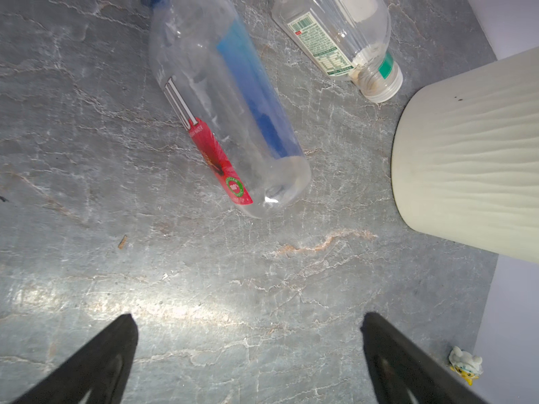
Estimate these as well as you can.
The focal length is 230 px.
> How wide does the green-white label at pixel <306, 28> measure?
2.2 centimetres
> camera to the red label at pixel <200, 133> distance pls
15.2 centimetres
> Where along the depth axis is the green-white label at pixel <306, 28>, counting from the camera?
19.8 centimetres
